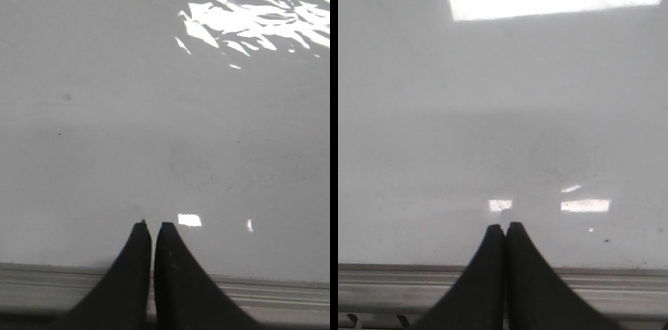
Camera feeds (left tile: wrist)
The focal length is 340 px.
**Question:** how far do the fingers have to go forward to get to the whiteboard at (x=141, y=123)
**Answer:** 2.5 in

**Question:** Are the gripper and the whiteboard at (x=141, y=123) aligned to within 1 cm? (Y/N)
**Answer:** N

